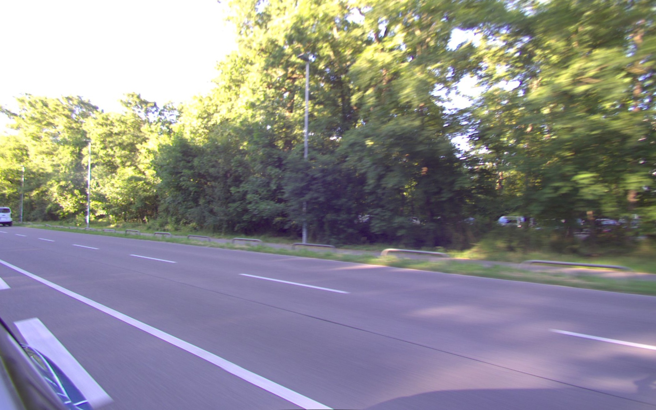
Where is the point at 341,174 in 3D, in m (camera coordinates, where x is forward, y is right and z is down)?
(15.36, 0.82, -1.30)

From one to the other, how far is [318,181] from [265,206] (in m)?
3.26

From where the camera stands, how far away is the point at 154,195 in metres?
31.4

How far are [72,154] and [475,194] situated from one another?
1802 inches

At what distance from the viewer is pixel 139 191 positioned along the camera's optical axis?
94.0ft

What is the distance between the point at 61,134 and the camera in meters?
52.0

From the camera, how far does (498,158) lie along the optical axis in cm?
1184

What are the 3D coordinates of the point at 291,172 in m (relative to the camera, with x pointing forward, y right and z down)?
(17.82, -1.65, -1.60)

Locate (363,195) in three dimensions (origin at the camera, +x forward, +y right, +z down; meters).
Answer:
(16.03, 1.91, -0.39)

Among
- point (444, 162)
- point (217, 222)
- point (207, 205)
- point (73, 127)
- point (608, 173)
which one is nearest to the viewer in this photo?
point (608, 173)

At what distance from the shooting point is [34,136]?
5018 cm

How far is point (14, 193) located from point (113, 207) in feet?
131

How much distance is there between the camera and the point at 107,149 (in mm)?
39120

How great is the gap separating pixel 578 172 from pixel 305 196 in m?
9.47

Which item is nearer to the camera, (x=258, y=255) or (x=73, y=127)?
(x=258, y=255)

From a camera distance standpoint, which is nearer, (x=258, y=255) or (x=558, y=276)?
(x=558, y=276)

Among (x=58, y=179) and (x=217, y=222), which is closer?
(x=217, y=222)

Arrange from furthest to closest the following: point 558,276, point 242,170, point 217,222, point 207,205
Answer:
point 207,205
point 217,222
point 242,170
point 558,276

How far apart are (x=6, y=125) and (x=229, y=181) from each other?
6108 cm

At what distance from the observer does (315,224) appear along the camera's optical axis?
14.8 meters

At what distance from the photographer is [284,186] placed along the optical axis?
59.5 ft

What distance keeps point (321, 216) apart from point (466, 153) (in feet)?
20.7

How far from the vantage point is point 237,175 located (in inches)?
811
